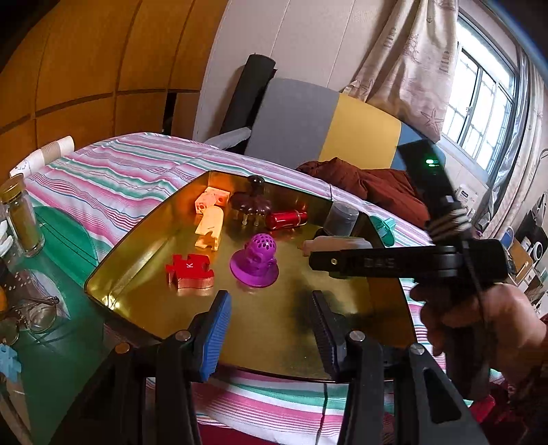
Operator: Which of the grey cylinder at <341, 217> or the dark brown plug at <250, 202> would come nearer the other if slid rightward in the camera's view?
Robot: the dark brown plug
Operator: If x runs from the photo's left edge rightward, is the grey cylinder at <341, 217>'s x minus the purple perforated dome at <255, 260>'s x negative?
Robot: no
